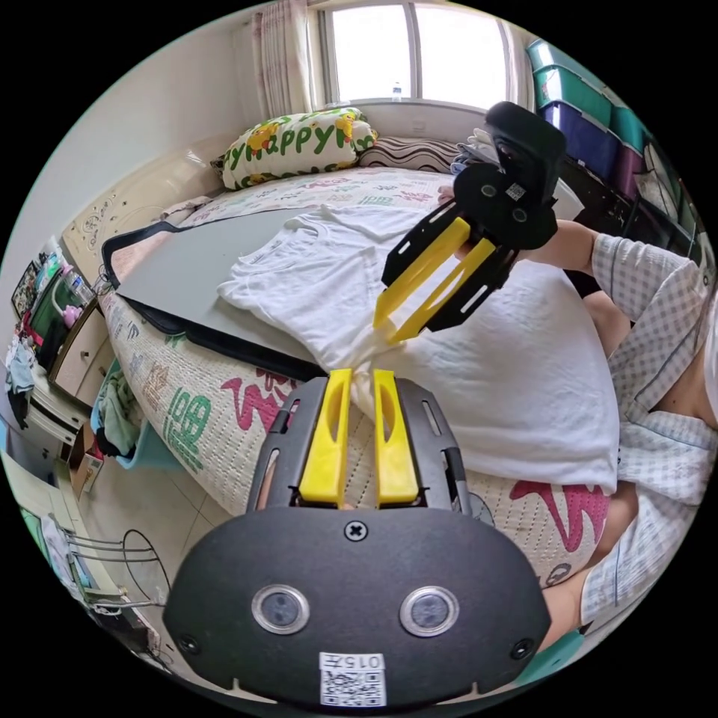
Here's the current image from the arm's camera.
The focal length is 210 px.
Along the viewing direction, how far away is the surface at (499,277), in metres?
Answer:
~0.111 metres
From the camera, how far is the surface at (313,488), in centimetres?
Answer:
~6.1 centimetres
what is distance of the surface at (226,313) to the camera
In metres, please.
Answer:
~0.237 metres
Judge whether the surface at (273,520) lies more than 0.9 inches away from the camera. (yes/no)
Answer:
yes
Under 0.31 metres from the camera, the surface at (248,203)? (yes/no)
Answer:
no
